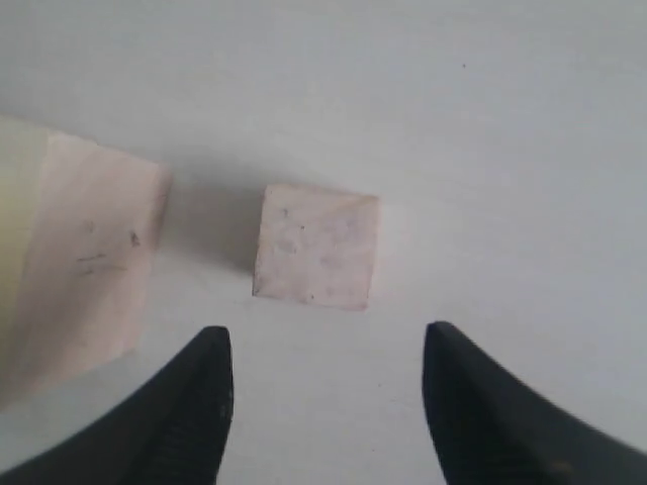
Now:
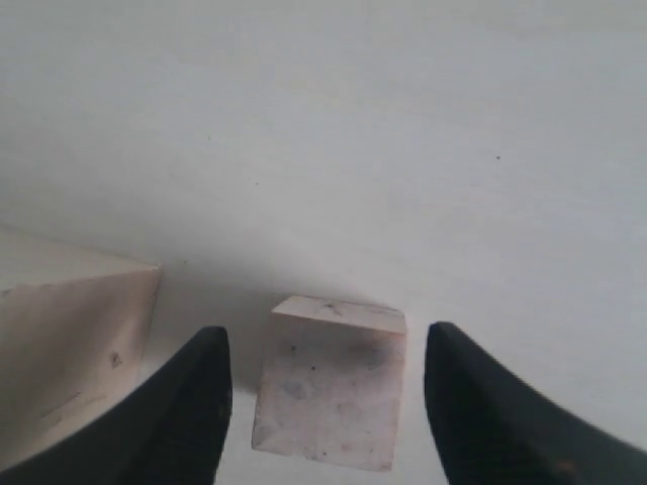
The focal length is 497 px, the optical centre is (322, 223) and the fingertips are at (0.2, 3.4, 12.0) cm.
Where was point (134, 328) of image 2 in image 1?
[149, 219]
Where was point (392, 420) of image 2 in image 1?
[368, 268]
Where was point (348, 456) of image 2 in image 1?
[331, 298]
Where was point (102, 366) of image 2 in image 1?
[123, 239]
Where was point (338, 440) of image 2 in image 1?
[323, 285]
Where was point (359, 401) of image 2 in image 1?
[340, 253]
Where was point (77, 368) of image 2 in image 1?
[104, 231]
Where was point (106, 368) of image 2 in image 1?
[127, 242]
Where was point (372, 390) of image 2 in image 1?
[351, 244]
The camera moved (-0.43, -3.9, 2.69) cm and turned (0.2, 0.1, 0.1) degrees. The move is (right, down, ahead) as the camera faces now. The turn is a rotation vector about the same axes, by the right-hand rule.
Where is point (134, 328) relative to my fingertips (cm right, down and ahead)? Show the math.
Match in image 1: (149, 219)
Lens distortion: small
Corrected for the turn = (149, 219) rotated by (-0.2, -0.1, -0.1) degrees = (148, 221)
Disparity in y = 221 - 328 = -107 px
Pixels from centre = 221 - 223 = -2 px
Depth = (focal length * move down - pixels from centre * move ahead) / disparity = (497 * (-3.9) - (-2) * 2.69) / (-107) = (-1938.3 - (-5.38)) / (-107) = -1932.92 / (-107) = 18.1 cm
Right of the camera = (x - centre x) * depth / focal length = (134 - 322) * 18.1 / 497 = -6.8 cm
Down from the camera = (y - centre y) * depth / focal length = (328 - 223) * 18.1 / 497 = 3.8 cm
From the fingertips = (right, down, depth) - fingertips = (-6.8, 3.8, 18.1) - (0.2, 3.4, 12.0) = (-7.0, 0.4, 6.1) cm
If I closed now, would that point be between the fingertips? no
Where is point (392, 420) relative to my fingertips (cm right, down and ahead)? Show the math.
Match in image 1: (368, 268)
Lens distortion: small
Corrected for the turn = (368, 268) rotated by (-0.2, -0.1, -0.1) degrees = (367, 270)
Disparity in y = 270 - 420 = -150 px
Pixels from centre = 270 - 223 = 47 px
Depth = (focal length * move down - pixels from centre * move ahead) / disparity = (497 * (-3.9) - 47 * 2.69) / (-150) = (-1938.3 - 126.43) / (-150) = -2064.73 / (-150) = 13.8 cm
Right of the camera = (x - centre x) * depth / focal length = (392 - 322) * 13.8 / 497 = 1.9 cm
Down from the camera = (y - centre y) * depth / focal length = (420 - 223) * 13.8 / 497 = 5.5 cm
From the fingertips = (right, down, depth) - fingertips = (1.9, 5.5, 13.8) - (0.2, 3.4, 12.0) = (1.7, 2.1, 1.8) cm
If I closed now, would that point be between the fingertips? no
